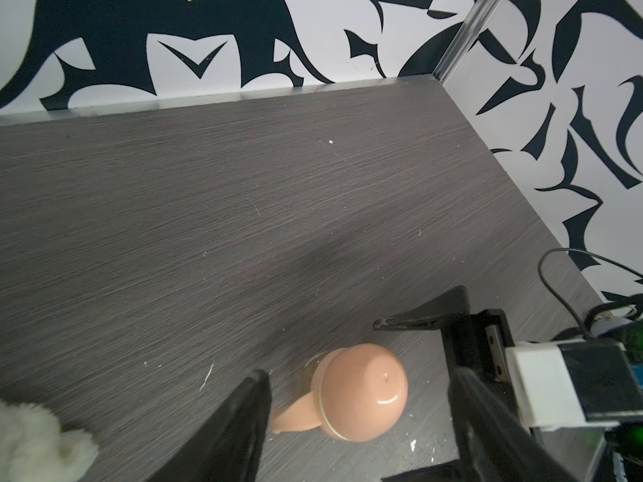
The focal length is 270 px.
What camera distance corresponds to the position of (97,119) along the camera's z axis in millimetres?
378

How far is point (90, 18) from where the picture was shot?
12.76 inches

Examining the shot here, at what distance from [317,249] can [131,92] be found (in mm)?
326

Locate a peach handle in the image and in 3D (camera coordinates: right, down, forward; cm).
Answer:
(295, 414), at (-1.9, 12.9, 22.4)

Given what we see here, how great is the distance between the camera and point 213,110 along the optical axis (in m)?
0.434

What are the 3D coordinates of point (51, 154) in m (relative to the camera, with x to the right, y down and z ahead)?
(-0.301, -0.093, 0.345)

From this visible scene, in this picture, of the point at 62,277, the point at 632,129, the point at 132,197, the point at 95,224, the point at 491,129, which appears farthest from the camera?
the point at 491,129

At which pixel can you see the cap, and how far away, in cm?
[361,392], 18.8 cm

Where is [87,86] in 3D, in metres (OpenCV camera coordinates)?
(-0.290, -0.183, 0.376)

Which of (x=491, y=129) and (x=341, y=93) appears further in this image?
(x=491, y=129)

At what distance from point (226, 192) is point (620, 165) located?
2.401ft

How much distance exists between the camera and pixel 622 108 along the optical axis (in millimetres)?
437

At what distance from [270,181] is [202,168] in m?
0.088

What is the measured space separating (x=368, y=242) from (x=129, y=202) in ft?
0.999

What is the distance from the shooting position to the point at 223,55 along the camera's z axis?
0.415 metres

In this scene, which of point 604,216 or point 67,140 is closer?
point 67,140

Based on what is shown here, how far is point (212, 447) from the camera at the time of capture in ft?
0.238

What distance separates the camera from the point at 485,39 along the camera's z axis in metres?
0.609

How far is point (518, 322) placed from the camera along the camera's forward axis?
1.386 feet
